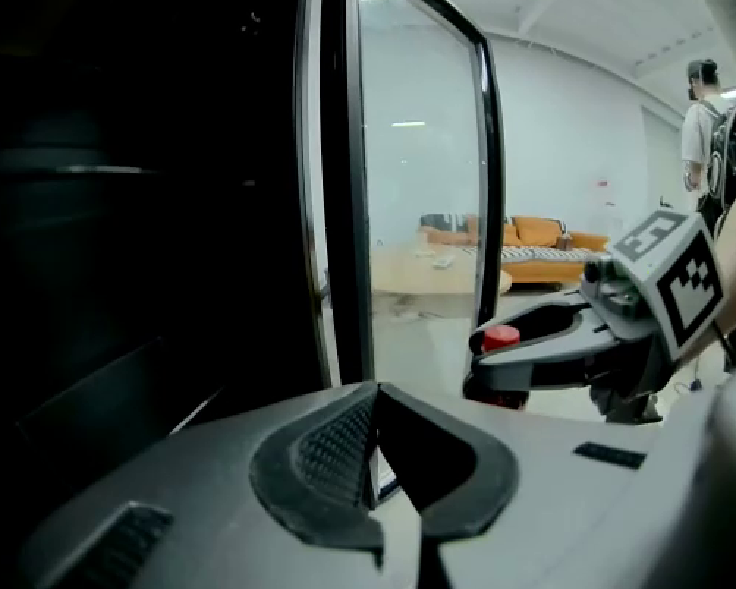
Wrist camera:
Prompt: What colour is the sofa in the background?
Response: Orange.

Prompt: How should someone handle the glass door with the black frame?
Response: Move it slowly by its frame and avoid knocking the glass with the grippers.

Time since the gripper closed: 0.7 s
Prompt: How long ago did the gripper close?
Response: The gripper closed 0.7 seconds ago.

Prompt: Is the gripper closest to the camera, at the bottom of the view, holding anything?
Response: No, its black fingertips are closed together with nothing visible between them.

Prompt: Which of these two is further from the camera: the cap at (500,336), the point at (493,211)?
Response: point at (493,211)

